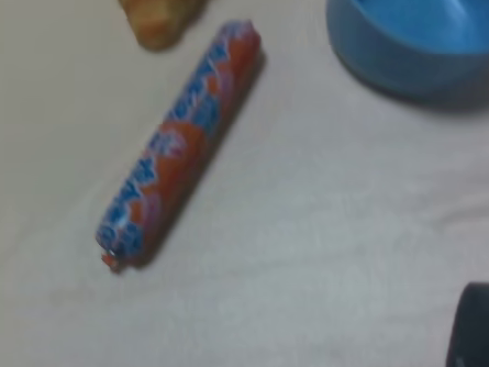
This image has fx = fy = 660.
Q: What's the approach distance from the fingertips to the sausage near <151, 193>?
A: The sausage near <151, 193> is 220 mm ahead.
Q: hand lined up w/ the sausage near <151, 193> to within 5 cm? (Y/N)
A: N
